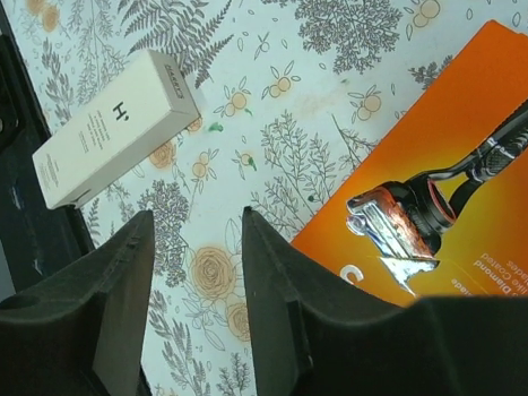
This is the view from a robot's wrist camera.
the white box seen at (145, 106) distance from lens ... 330 mm.
TCP to the orange pack seen at (451, 209) along tool axis ... 42 mm.
the white box seen at (145, 106) lateral side ... Left.
side shift to align with the orange pack seen at (451, 209) ... Right: 125 mm.
